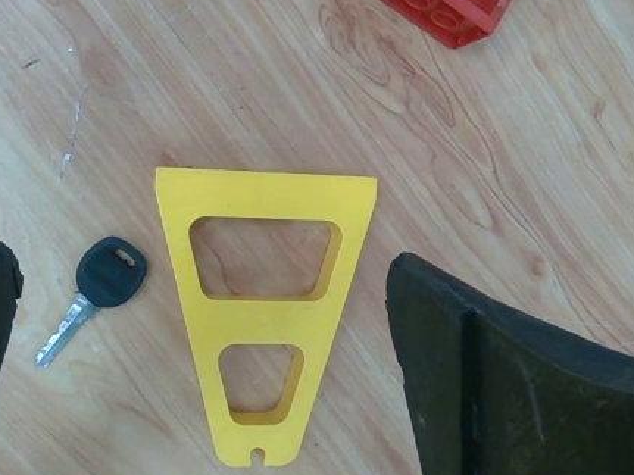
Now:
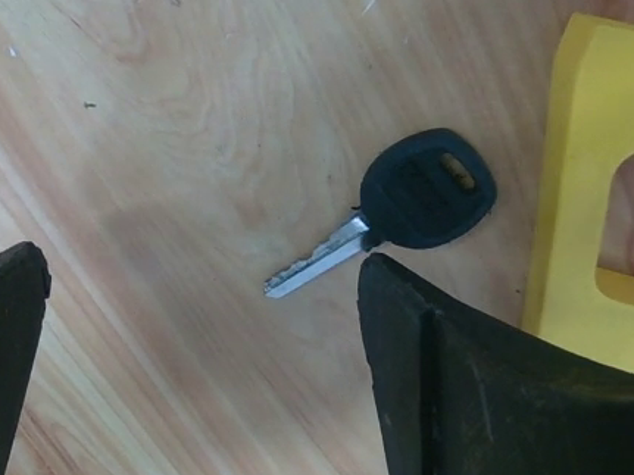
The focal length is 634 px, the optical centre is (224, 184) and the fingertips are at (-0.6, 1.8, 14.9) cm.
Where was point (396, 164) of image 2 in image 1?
[91, 261]
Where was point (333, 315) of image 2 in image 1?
[82, 370]
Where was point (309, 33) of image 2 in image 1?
[30, 202]
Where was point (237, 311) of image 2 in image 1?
[21, 386]
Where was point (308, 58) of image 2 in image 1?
[32, 215]
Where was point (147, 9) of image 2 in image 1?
out of view
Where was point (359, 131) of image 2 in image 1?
[68, 248]
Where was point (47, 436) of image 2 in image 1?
out of view
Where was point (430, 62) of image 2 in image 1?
[95, 204]
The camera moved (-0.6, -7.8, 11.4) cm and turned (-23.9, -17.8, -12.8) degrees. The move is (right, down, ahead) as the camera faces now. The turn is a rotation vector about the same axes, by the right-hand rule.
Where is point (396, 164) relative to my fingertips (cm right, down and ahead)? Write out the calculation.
In image 1: (91, 261)
Lens distortion: small
Corrected for the turn = (91, 261) rotated by (23.9, 17.8, 12.8) degrees = (307, -19)
Disparity in y = -19 - 164 = -183 px
Pixels from centre = -19 - 184 = -203 px
Depth = (focal length * move down - pixels from centre * move ahead) / disparity = (634 * (-7.8) - (-203) * 11.4) / (-183) = (-4945.2 - (-2314.2)) / (-183) = -2631 / (-183) = 14.4 cm
Right of the camera = (x - centre x) * depth / focal length = (396 - 224) * 14.4 / 634 = 3.9 cm
Down from the camera = (y - centre y) * depth / focal length = (164 - 184) * 14.4 / 634 = -0.5 cm
From the fingertips = (right, down, depth) - fingertips = (3.9, -0.5, 14.4) - (-0.6, 1.8, 14.9) = (4.5, -2.3, -0.5) cm
Would the fingertips close on that exact spot? maybe
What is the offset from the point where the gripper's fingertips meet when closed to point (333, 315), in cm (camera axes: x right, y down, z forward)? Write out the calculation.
In image 1: (82, 370)
Lens distortion: small
Corrected for the turn = (82, 370) rotated by (23.9, 17.8, 12.8) degrees = (277, 86)
Disparity in y = 86 - 315 = -229 px
Pixels from centre = 86 - 184 = -98 px
Depth = (focal length * move down - pixels from centre * move ahead) / disparity = (634 * (-7.8) - (-98) * 11.4) / (-229) = (-4945.2 - (-1117.2)) / (-229) = -3828 / (-229) = 16.7 cm
Right of the camera = (x - centre x) * depth / focal length = (333 - 224) * 16.7 / 634 = 2.9 cm
Down from the camera = (y - centre y) * depth / focal length = (315 - 184) * 16.7 / 634 = 3.5 cm
From the fingertips = (right, down, depth) - fingertips = (2.9, 3.5, 16.7) - (-0.6, 1.8, 14.9) = (3.5, 1.7, 1.8) cm
Would the fingertips close on that exact spot? no
